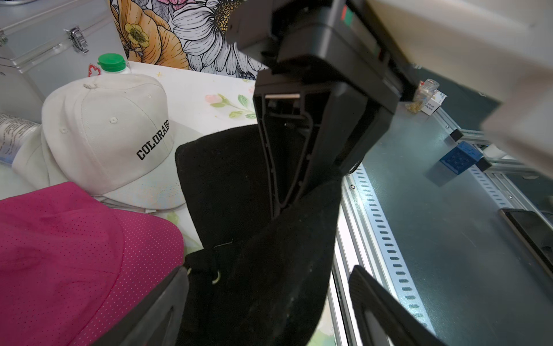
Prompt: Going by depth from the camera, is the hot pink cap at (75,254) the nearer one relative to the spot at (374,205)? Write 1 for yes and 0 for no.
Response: 1

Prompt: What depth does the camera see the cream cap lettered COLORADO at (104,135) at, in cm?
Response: 25.4 cm from the camera.

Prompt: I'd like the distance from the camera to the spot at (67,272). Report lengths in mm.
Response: About 196 mm from the camera.

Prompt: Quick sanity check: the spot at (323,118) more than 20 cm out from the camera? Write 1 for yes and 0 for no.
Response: 0

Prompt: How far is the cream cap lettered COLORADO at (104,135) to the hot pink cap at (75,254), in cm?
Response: Roughly 13.6 cm.

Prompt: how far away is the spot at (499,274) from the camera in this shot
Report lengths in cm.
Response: Around 35.6 cm.

